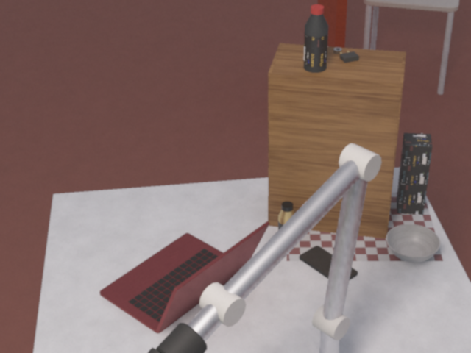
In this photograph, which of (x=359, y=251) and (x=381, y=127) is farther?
(x=359, y=251)

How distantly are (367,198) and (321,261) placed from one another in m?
0.198

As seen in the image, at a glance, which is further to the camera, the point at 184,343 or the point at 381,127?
the point at 381,127

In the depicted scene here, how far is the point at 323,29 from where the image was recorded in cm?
192.8

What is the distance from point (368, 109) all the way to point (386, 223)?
33.7cm

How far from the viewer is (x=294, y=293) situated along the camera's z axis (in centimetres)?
202.3

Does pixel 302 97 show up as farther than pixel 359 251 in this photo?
No

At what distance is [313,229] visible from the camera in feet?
7.288

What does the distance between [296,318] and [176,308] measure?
28.8 centimetres

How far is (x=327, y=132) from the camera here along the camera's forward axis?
80.51 inches

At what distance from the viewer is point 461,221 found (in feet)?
10.704

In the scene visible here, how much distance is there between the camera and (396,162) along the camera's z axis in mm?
3616

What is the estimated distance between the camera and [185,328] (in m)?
1.337

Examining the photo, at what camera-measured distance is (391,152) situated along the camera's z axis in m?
2.040

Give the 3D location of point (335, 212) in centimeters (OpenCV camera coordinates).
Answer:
(26.0, 9.5, 217.6)

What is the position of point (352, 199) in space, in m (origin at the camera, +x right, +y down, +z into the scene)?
(0.215, 0.043, 1.541)

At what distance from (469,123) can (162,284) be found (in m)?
2.292
